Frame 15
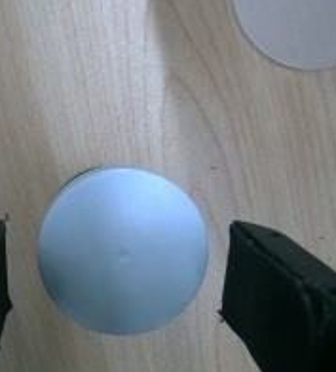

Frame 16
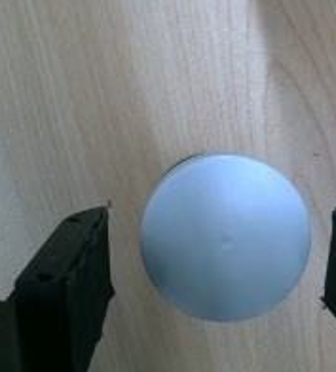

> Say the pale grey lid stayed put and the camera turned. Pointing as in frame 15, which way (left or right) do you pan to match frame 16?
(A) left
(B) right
A
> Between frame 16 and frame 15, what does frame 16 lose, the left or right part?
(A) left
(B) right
B
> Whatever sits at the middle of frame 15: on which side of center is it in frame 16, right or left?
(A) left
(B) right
B
